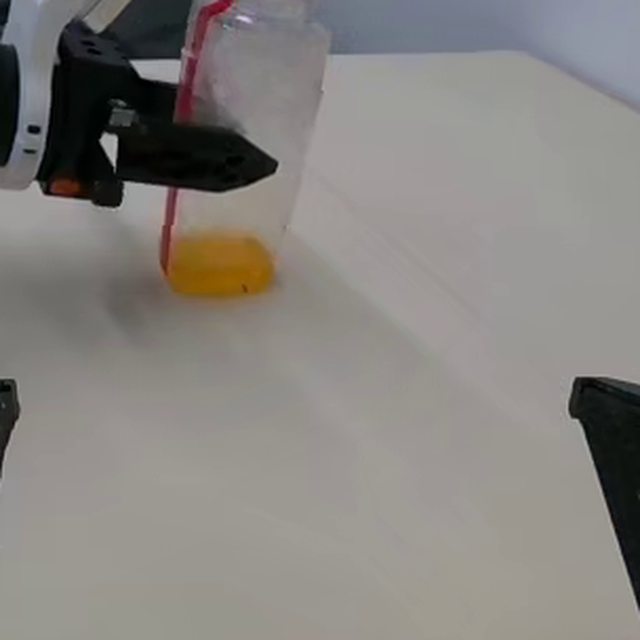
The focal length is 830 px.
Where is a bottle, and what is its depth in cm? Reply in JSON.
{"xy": [253, 62], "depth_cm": 34.0}
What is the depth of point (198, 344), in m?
0.371
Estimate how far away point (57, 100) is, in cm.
31.6
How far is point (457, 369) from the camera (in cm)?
38.1
